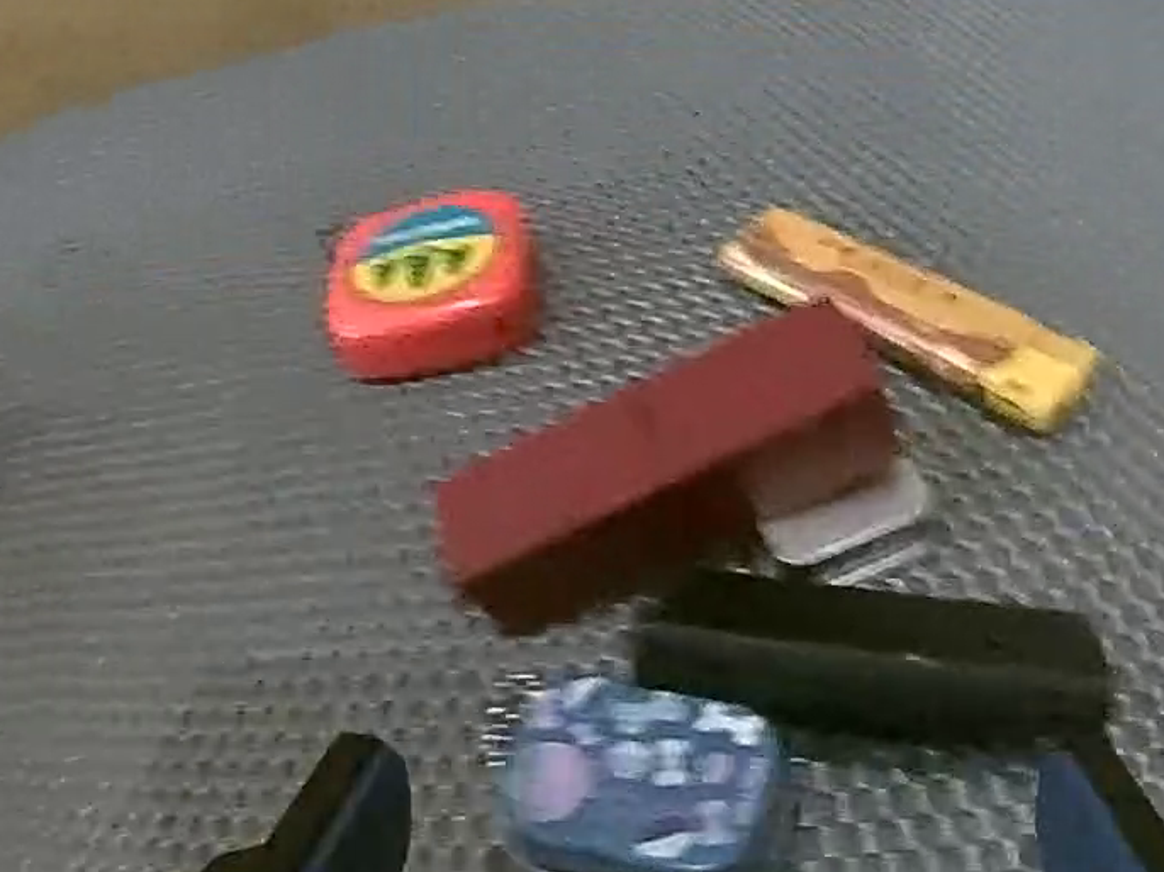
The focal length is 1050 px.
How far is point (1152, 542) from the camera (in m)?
0.187
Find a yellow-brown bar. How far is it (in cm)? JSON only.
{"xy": [908, 318], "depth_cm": 21.3}
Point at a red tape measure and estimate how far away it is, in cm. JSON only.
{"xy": [433, 284], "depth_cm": 21.9}
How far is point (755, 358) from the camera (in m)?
0.177
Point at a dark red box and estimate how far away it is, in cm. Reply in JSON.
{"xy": [654, 470], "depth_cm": 17.0}
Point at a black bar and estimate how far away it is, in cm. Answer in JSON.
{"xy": [874, 674], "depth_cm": 14.9}
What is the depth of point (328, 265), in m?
0.254
